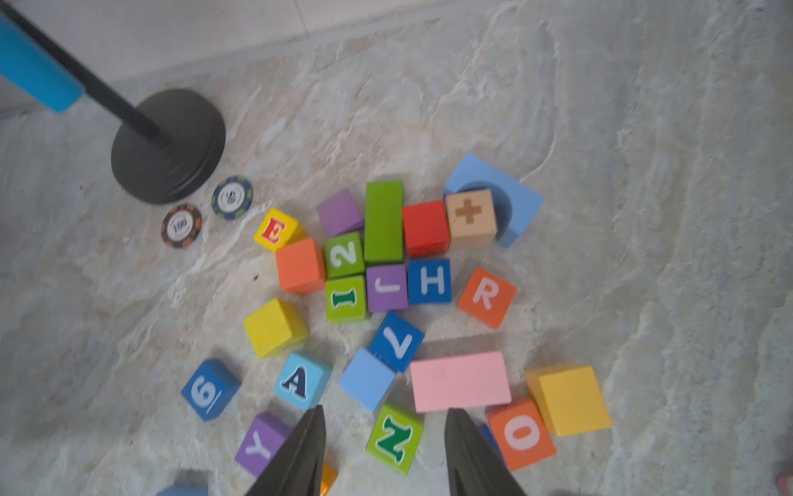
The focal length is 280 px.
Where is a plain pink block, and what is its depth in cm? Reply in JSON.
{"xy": [466, 381], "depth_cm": 18.1}
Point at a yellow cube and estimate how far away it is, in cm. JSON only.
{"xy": [563, 386], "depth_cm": 15.9}
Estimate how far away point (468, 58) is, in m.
0.256
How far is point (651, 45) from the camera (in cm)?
23.0
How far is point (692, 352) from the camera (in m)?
0.178
